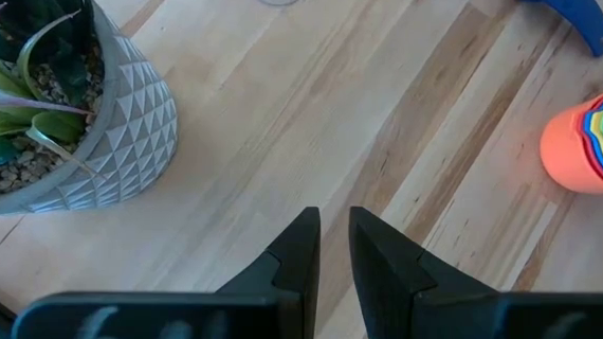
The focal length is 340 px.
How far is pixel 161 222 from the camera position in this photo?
284 millimetres

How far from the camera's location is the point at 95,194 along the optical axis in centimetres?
20.5

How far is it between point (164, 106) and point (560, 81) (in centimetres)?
36.0

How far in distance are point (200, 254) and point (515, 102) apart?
31.8 cm

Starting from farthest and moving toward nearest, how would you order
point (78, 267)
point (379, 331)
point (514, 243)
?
point (514, 243) → point (78, 267) → point (379, 331)

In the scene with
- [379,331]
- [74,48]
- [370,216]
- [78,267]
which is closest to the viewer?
[379,331]

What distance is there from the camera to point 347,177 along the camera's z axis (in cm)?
30.0

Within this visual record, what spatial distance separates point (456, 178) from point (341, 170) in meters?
0.106

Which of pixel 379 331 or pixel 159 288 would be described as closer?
pixel 379 331

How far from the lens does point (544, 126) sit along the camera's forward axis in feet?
1.045

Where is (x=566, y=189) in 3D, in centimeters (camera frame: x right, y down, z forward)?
(24.7, 1.8, 31.4)

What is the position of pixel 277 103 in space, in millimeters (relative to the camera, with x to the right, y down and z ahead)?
(-21, -58, 302)

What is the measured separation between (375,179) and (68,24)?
0.779 feet

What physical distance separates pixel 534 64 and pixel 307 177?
0.248 meters

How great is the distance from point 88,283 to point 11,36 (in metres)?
0.207

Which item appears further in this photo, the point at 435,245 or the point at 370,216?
the point at 435,245

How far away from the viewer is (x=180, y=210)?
28.7 cm

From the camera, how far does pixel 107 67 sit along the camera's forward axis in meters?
0.169

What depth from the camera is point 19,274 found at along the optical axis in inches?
10.69

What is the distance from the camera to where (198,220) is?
0.287 m

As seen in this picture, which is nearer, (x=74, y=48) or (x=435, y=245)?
(x=74, y=48)

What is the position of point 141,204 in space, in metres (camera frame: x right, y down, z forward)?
(-0.132, 0.029, 0.285)

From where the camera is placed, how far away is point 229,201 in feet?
0.953
